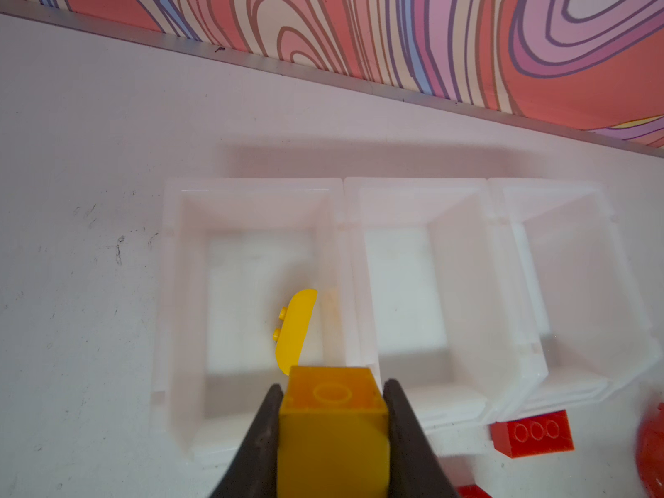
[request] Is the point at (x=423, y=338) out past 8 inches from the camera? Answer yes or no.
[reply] yes
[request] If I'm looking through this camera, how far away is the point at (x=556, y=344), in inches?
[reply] 11.6 inches
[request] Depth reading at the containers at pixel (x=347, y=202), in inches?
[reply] 7.9 inches
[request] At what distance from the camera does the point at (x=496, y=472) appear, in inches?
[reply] 10.1 inches
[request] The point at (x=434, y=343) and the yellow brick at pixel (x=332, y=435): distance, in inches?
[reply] 8.6 inches
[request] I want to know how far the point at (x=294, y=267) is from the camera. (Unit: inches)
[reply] 10.0 inches
